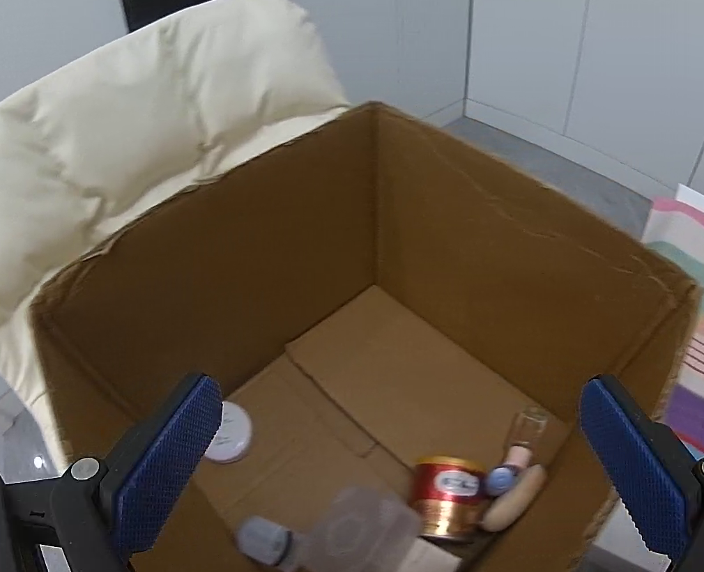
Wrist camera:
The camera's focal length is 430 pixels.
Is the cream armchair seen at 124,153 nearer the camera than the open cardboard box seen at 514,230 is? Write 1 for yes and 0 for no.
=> 0
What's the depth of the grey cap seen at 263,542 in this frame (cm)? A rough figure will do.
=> 29 cm
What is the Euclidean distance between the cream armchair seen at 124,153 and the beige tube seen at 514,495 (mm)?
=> 461 mm
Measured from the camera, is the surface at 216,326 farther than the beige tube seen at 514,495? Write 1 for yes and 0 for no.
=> 1
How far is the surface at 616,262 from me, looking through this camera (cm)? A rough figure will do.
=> 23 cm
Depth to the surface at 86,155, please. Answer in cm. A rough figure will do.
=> 35 cm
